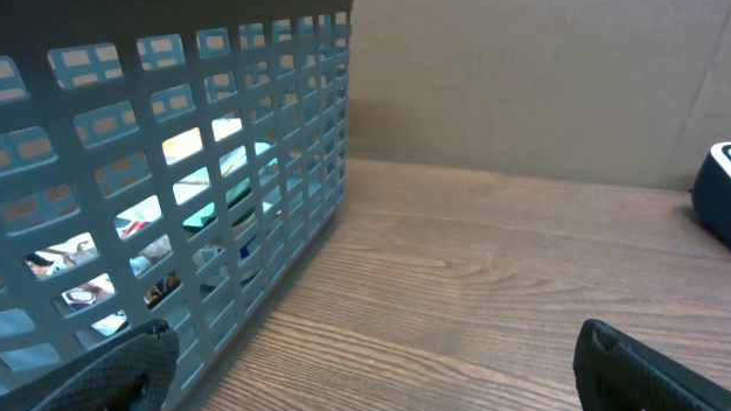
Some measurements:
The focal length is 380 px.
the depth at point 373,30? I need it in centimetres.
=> Roughly 62 centimetres.
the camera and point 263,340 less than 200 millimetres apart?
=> No.
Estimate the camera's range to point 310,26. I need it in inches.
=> Roughly 13 inches.
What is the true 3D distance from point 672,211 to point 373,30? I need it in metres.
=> Roughly 0.51 metres.
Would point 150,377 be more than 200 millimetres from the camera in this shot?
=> No.
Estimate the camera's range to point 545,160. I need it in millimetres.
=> Roughly 603 millimetres.
